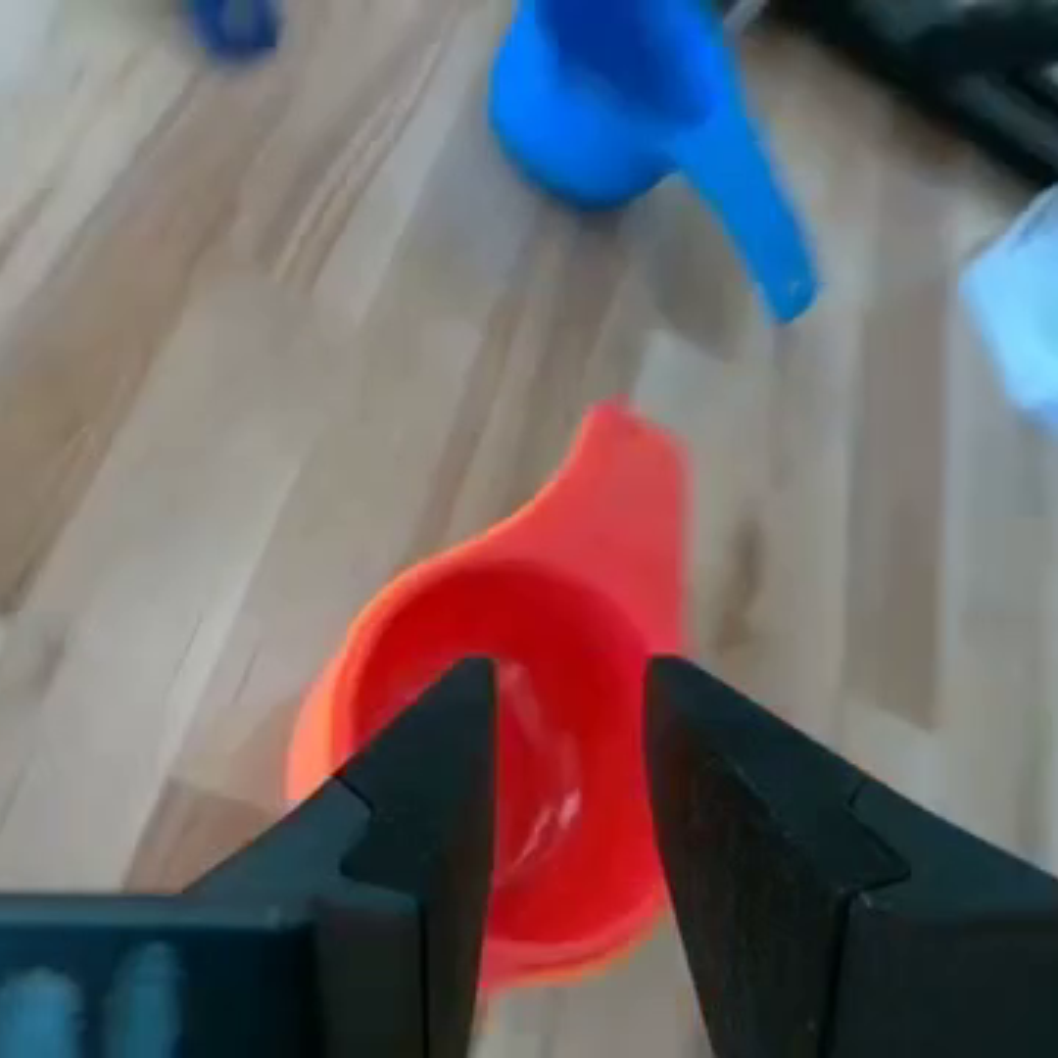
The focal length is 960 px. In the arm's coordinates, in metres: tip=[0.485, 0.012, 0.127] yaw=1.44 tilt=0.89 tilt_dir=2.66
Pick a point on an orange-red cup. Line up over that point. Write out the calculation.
Orange-red cup: pixel (551, 598)
Where the gripper would land: (315, 859)
Gap right in the picture ≈ 0.037 m
Gap up in the picture ≈ 0.051 m
Picture right, in the arm's axes = (cos(yaw), sin(yaw)) = (cos(1.44), sin(1.44)) = (0.130, 0.991)
Picture up, in the arm's axes = (-sin(yaw), cos(yaw)) = (-0.991, 0.130)
Move = gap right × picture right + gap up × picture up = 0.037 × (0.130, 0.991) + 0.051 × (-0.991, 0.130) = (-0.046, 0.043) m
Goal = tip + move = (0.485, 0.012) + (-0.046, 0.043) = (0.439, 0.055) m
Distance to move = √((-0.046)² + 0.043²) = 0.063 m
Lined up before moving (within 0.02 m)? 0.063 ≥ 0.02, so no
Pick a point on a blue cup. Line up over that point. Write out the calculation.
Blue cup: pixel (615, 92)
Where the gripper would land: (315, 859)
Gap right in the picture ≈ 0.065 m
Gap up in the picture ≈ 0.232 m
Picture right, in the arm's axes = (cos(yaw), sin(yaw)) = (cos(1.44), sin(1.44)) = (0.130, 0.991)
Picture up, in the arm's axes = (-sin(yaw), cos(yaw)) = (-0.991, 0.130)
Move = gap right × picture right + gap up × picture up = 0.065 × (0.130, 0.991) + 0.232 × (-0.991, 0.130) = (-0.221, 0.095) m
Goal = tip + move = (0.485, 0.012) + (-0.221, 0.095) = (0.264, 0.107) m
Distance to move = √((-0.221)² + 0.095²) = 0.241 m
Lined up before moving (within 0.02 m)? 0.241 ≥ 0.02, so no
